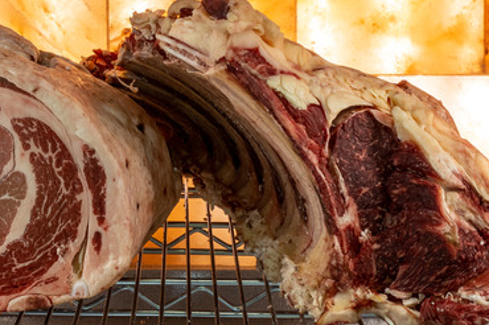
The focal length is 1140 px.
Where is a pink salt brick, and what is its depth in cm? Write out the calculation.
Position in the image: (394, 25)
Edge pixels: (296, 16), (481, 32)
Size in the image = sqrt((481 - 296)^2 + (32 - 16)^2) = 186 px
Actual size ≈ 21.0 cm
Distance from the camera = focal length * actual size / size in the image = 1140 * 21.0 / 186 = 128.7 cm
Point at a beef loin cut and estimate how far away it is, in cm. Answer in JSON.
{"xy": [350, 182], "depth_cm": 81.6}
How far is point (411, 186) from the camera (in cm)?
81.3
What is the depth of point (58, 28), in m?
1.28
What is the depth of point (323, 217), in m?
0.83
